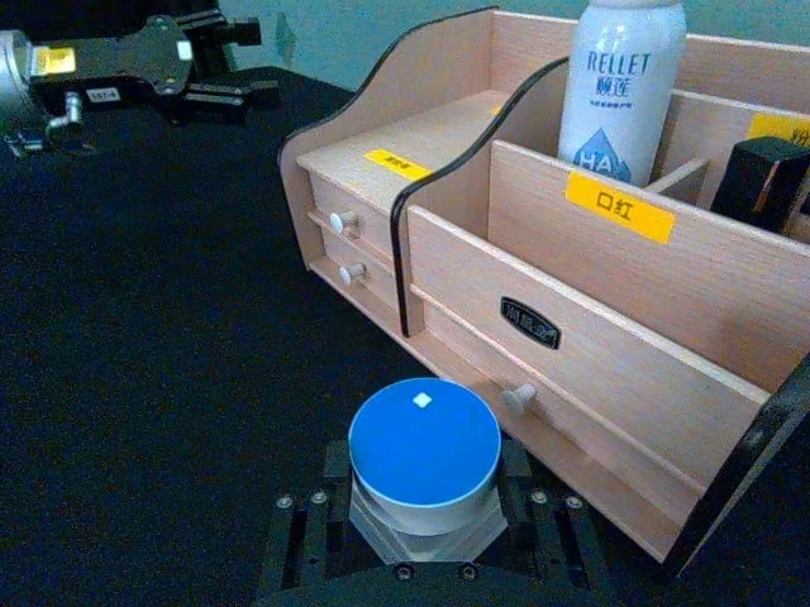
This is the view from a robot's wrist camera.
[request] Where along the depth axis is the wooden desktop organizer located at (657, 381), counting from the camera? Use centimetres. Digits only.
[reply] 16.1
